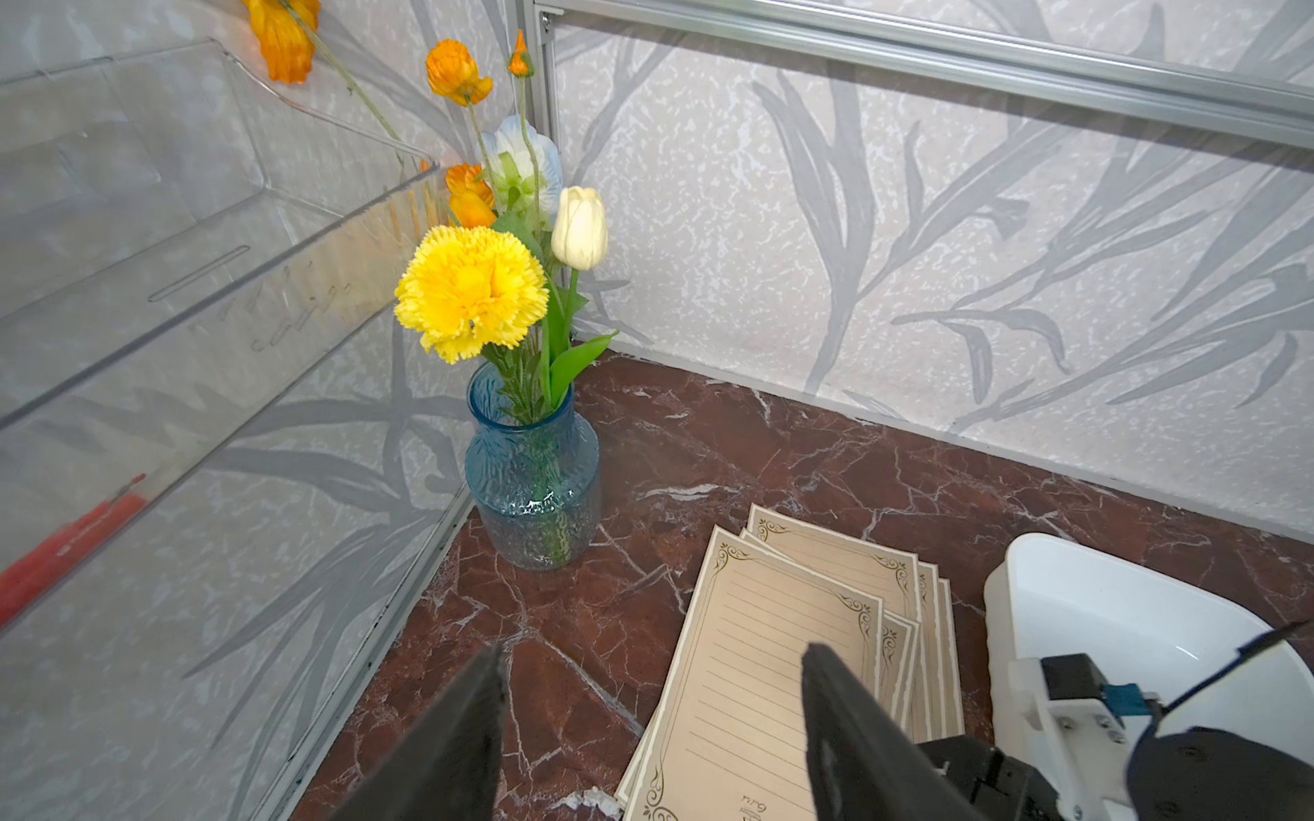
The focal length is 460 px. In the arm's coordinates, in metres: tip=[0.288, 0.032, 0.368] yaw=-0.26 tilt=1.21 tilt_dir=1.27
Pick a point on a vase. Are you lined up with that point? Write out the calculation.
Vase: pixel (531, 466)
Where the gripper would land if lowered vertically: (609, 806)
Error right in the picture ≈ -0.079 m
Error up in the picture ≈ 0.191 m
Picture right, in the arm's axes = (cos(yaw), sin(yaw)) = (cos(-0.26), sin(-0.26)) = (0.966, -0.257)
Picture up, in the arm's axes = (-sin(yaw), cos(yaw)) = (0.257, 0.966)
Move = error right × picture right + error up × picture up = -0.079 × (0.966, -0.257) + 0.191 × (0.257, 0.966) = (-0.027, 0.205) m
Goal = tip + move = (0.288, 0.032) + (-0.027, 0.205) = (0.261, 0.237) m
Distance to move = √((-0.027)² + 0.205²) = 0.207 m
Lined up (within 0.02 m)? 0.207 ≥ 0.02, so no
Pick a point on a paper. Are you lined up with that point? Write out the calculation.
Paper: pixel (723, 765)
Where the gripper would land if lowered vertically: (609, 806)
Error right in the picture ≈ 0.092 m
Error up in the picture ≈ 0.024 m
Picture right, in the arm's axes = (cos(yaw), sin(yaw)) = (cos(-0.26), sin(-0.26)) = (0.966, -0.257)
Picture up, in the arm's axes = (-sin(yaw), cos(yaw)) = (0.257, 0.966)
Move = error right × picture right + error up × picture up = 0.092 × (0.966, -0.257) + 0.024 × (0.257, 0.966) = (0.095, 0.000) m
Goal = tip + move = (0.288, 0.032) + (0.095, 0.000) = (0.383, 0.032) m
Distance to move = √(0.095² + 0.000²) = 0.095 m
Lined up (within 0.02 m)? 0.095 ≥ 0.02, so no
